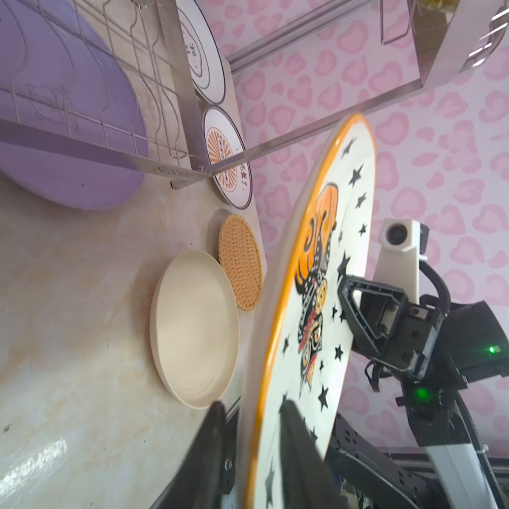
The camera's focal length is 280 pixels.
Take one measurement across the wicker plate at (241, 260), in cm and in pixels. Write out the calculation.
True size ≈ 17.5 cm
Edge pixels: (229, 216), (252, 309)
Size in pixels = √((252 − 229)² + (309 − 216)²) = 96 px
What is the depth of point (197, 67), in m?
0.561
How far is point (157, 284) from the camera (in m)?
0.344
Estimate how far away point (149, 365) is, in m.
0.324
